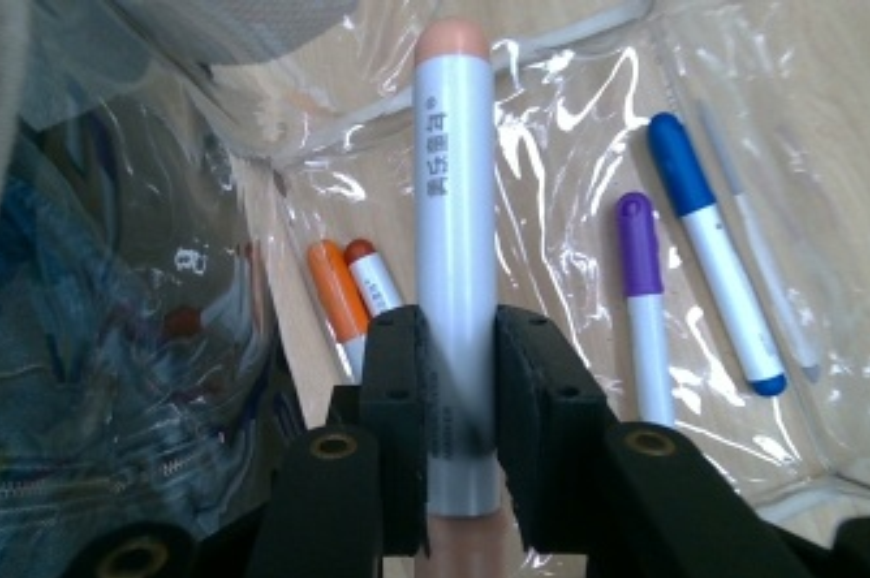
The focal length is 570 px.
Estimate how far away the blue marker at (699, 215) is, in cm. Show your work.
True size ≈ 13.4 cm
Opposite edges: (657, 115), (775, 393)
Size in pixels = √((775 − 657)² + (393 − 115)²) = 302 px
Depth = focal length × true size ÷ size in pixels = 570 × 13.4 ÷ 302 = 25.3 cm
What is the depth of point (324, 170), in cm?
26.8
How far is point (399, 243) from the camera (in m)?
0.266
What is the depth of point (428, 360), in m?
0.111
